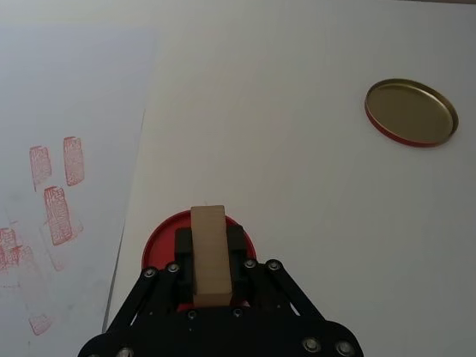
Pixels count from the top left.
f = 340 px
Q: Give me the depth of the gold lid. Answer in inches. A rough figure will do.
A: 10
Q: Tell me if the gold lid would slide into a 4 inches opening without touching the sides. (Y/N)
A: Y
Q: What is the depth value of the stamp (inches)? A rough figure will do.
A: 6
